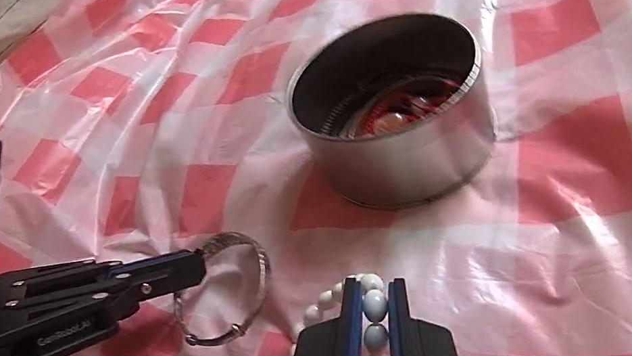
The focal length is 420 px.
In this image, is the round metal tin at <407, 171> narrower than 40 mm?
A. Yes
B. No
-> B
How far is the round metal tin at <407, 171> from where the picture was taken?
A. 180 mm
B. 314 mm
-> A
